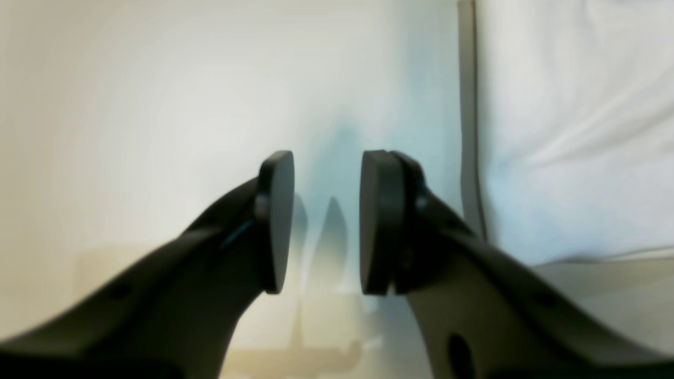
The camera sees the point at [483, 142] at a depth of 18cm.
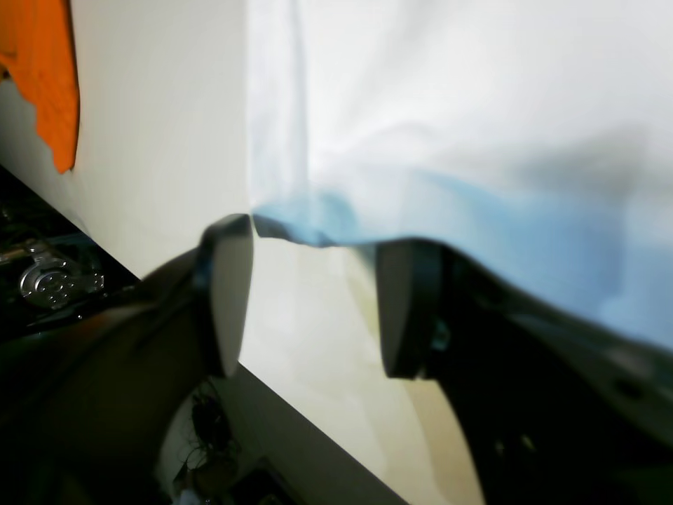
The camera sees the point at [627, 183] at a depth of 9cm.
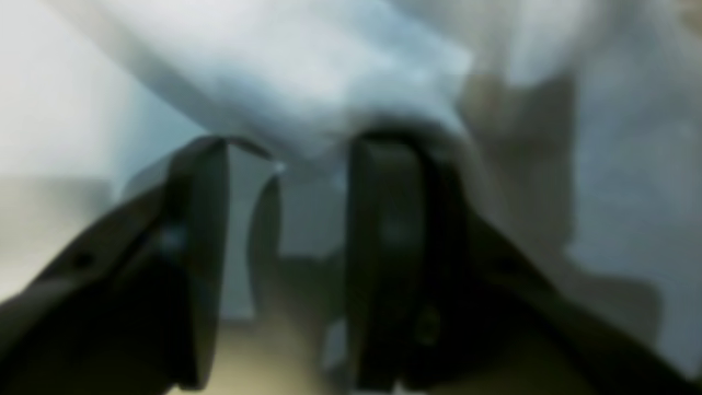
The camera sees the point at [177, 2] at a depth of 11cm.
